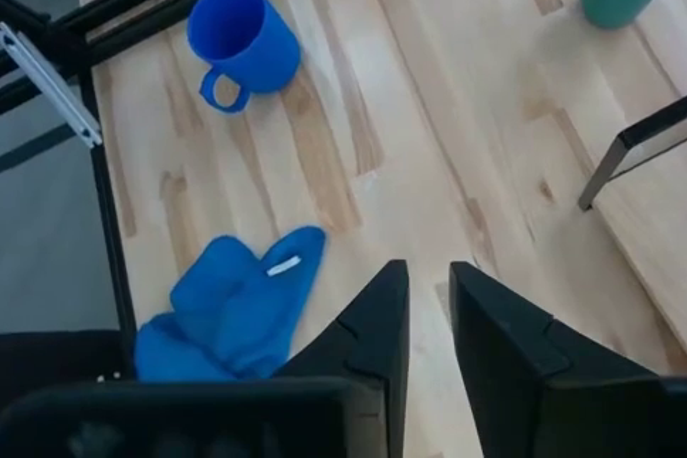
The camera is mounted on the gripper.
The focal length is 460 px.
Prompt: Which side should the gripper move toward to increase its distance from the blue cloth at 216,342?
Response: right

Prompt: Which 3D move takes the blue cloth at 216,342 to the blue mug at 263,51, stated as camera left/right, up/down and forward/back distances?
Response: 1.8 inches right / 11.0 inches up / 0.0 inches back

